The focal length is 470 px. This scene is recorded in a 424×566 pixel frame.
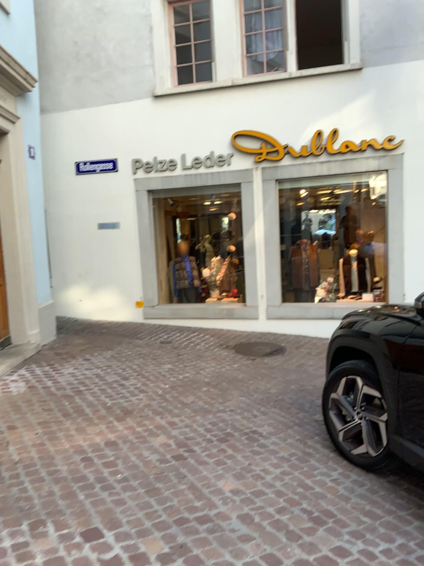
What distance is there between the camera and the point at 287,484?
2832mm

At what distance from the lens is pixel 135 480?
2.75 metres

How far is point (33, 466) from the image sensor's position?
9.34 feet

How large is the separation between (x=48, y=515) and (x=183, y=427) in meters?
1.38

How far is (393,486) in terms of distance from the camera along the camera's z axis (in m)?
2.88

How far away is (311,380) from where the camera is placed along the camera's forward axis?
4992mm

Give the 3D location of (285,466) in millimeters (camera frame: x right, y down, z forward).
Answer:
(466, 1197, 3061)

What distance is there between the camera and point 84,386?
4.41 metres

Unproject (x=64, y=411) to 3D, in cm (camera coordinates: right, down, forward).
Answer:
(-119, 103, 377)

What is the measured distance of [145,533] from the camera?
7.45 feet

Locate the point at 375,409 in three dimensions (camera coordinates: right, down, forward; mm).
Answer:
(1019, 799, 2965)

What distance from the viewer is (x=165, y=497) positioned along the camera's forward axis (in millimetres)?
2582

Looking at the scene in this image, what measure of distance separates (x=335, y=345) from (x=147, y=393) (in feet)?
6.17

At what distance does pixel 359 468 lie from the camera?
3078 millimetres

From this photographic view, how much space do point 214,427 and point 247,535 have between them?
136 centimetres
